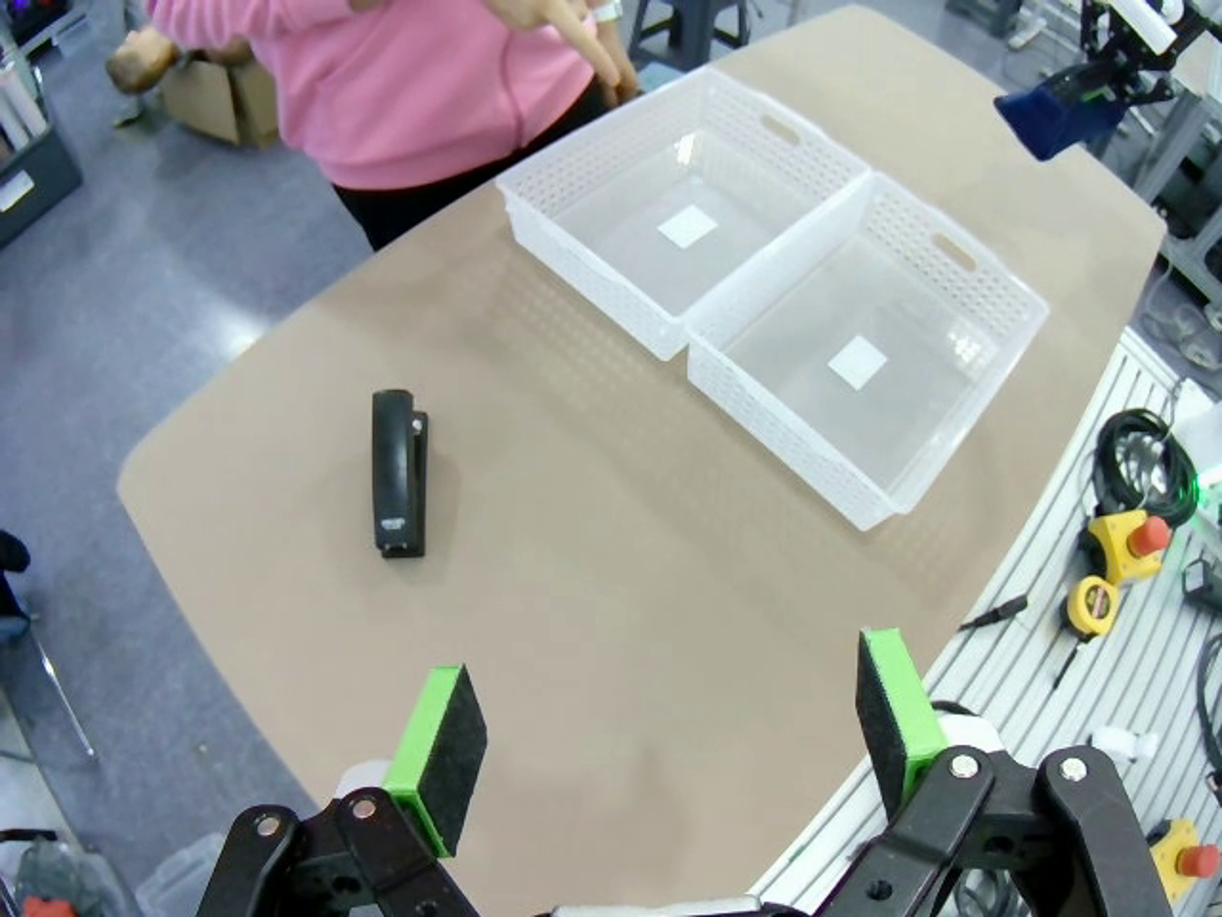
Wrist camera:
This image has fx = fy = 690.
From where this photo was taken, how far away is the black stapler? Answer in metres.
Answer: 0.479m
How long is the black stapler in reality? Answer in metres.
Answer: 0.119m
